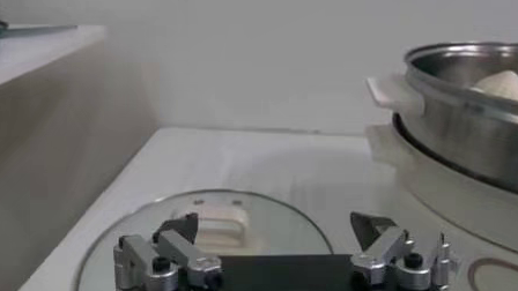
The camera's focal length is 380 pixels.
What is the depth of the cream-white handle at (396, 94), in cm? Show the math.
Actual span ≈ 4.6 cm
Edges: (371, 94), (421, 94)
Apparent span = 421 − 371 = 50 px
Depth = focal length × actual span / apparent span = 380 × 4.6 / 50 = 35.0 cm
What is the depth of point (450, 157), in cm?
33.3
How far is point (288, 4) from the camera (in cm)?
67.1
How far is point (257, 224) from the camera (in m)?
0.489
